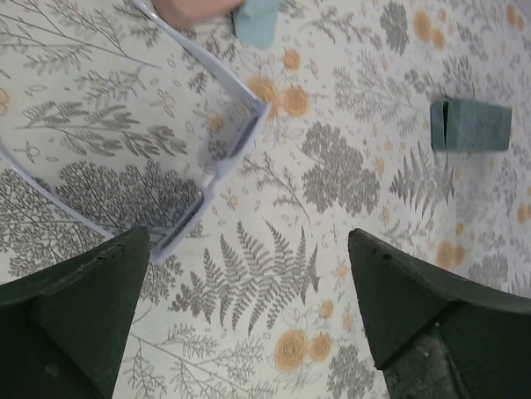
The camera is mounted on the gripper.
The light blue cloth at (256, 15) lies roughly 22.4 cm from the fingertips.
